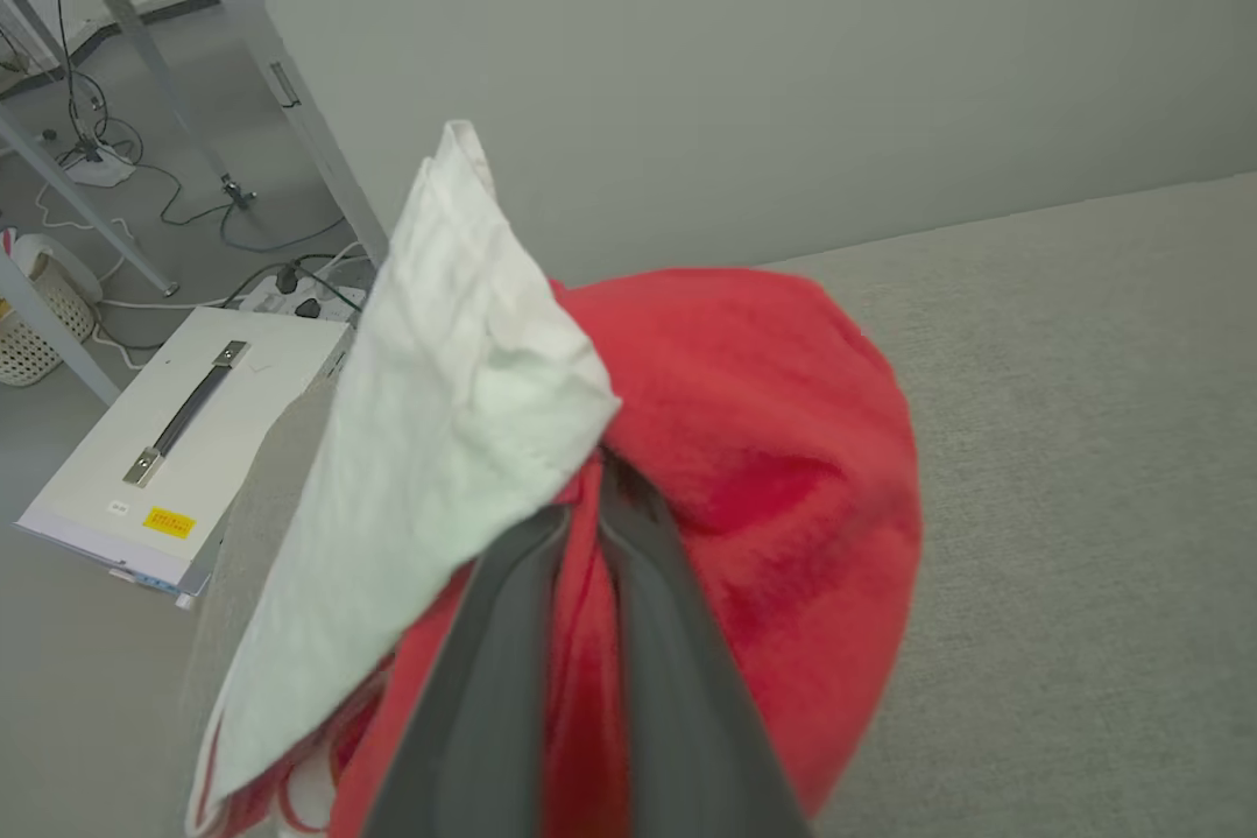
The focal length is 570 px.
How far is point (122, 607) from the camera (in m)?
0.65
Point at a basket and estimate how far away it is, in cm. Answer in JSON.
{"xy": [11, 357], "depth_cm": 85.7}
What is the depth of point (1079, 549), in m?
0.20
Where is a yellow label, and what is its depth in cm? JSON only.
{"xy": [167, 522], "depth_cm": 50.6}
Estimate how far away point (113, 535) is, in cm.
50.8
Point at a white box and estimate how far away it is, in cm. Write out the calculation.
Location: (89, 511)
Endpoints: (104, 563), (261, 314)
Size in pixels = sqrt((261 - 104)**2 + (563 - 314)**2) = 294 px
True size ~ 29.8 cm
Depth = focal length * true size / size in pixels = 570 * 29.8 / 294 = 57.8 cm
